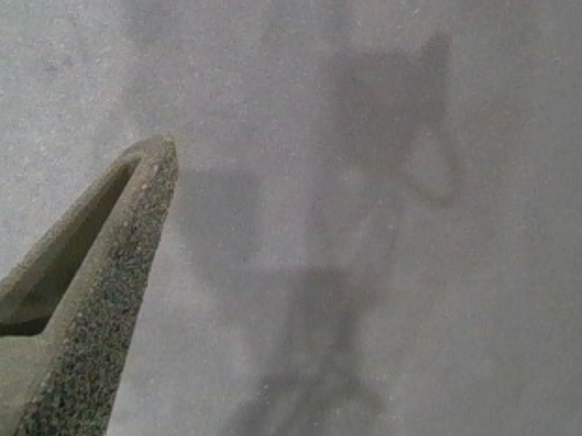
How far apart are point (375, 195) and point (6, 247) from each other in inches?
6.41

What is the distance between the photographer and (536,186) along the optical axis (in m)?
0.289

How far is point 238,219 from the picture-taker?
0.281m

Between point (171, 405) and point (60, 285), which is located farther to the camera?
point (171, 405)

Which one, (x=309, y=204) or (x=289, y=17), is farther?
(x=309, y=204)

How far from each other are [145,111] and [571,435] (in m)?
0.328

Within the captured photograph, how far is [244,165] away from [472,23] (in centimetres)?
11.5

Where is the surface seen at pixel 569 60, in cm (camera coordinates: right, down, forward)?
(12.6, -7.1, 25.8)

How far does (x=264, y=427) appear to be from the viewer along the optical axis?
1.134 feet

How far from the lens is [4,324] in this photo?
83mm

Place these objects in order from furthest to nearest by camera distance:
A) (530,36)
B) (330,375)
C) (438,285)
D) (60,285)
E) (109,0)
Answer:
(330,375) → (438,285) → (530,36) → (109,0) → (60,285)

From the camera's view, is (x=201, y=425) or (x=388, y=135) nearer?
(x=388, y=135)

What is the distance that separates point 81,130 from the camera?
0.828 feet

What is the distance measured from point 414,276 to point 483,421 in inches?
4.86

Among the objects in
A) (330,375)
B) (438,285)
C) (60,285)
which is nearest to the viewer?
(60,285)

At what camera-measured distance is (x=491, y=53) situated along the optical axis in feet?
0.831

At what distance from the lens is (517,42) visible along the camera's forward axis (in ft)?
0.827

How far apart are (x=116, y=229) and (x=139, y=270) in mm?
14

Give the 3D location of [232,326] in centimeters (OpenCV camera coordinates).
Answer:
(-2.8, 5.3, 31.0)

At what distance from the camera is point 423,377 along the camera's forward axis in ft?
1.122

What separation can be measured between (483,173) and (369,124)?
0.207 feet

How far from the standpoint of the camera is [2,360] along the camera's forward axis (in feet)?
0.251

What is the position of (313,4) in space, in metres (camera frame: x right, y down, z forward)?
(0.009, -0.085, 0.236)
